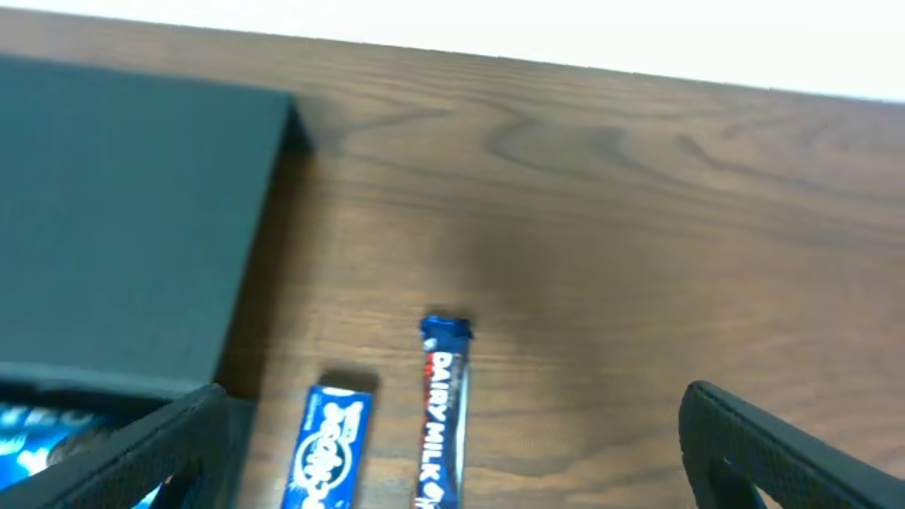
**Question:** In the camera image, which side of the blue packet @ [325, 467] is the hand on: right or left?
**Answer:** right

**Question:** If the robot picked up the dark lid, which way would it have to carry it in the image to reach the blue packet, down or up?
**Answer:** down

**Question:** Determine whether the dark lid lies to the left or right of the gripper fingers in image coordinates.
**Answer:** left

